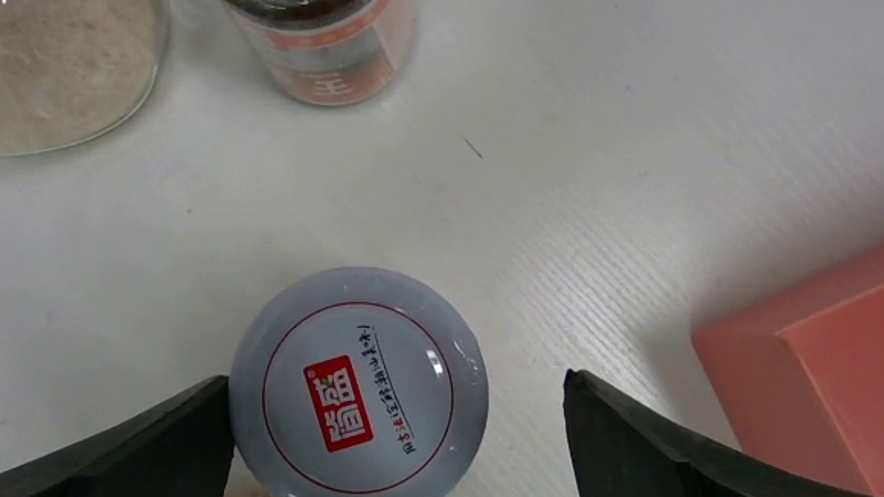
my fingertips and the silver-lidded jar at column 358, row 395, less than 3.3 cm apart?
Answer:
Yes
